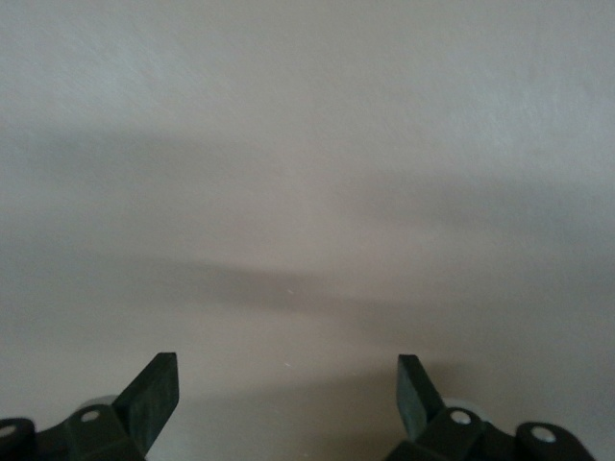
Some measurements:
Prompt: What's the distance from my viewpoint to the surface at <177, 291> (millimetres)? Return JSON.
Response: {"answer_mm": 254}

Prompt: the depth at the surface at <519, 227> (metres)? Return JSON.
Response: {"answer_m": 0.236}

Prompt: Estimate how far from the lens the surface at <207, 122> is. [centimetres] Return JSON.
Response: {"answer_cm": 22.4}

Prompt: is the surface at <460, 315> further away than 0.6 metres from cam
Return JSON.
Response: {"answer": false}

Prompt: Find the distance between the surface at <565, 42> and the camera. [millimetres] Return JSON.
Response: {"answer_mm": 207}

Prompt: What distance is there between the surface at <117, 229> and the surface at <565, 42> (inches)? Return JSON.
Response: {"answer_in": 11.5}

